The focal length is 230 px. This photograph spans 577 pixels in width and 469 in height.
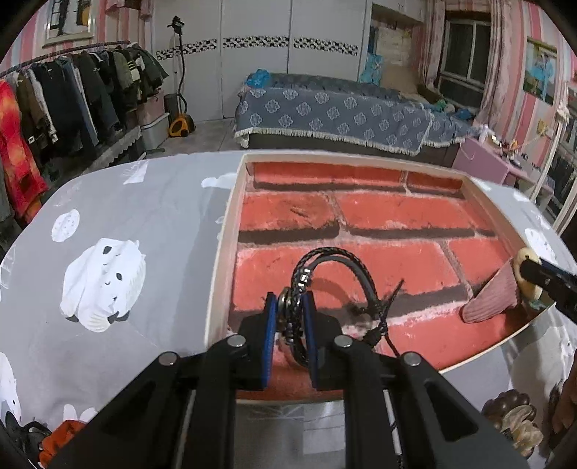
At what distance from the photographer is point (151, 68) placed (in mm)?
1413

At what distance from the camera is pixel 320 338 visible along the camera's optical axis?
78mm

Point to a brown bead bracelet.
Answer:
(513,413)

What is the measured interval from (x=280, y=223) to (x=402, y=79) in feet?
12.13

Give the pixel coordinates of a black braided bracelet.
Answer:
(337, 257)

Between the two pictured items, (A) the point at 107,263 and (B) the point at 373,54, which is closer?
(A) the point at 107,263

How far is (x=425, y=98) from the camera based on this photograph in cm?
234.2

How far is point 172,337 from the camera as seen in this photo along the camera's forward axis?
124mm

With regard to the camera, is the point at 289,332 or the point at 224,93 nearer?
the point at 289,332

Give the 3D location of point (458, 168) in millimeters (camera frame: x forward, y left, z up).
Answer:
(1384, -1356, 533)

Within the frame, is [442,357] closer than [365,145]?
Yes

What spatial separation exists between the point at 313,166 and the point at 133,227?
21.1cm

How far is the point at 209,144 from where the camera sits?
221.7cm

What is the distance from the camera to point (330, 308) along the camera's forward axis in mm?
146

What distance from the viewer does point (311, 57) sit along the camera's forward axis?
2392mm

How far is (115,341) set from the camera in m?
0.11

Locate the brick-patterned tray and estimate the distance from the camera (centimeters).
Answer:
[224, 240], 14.8 centimeters

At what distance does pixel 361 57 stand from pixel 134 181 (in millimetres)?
3459

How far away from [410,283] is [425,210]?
121mm

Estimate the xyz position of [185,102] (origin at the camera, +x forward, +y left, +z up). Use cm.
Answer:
(250.0, 140.8, 182.7)
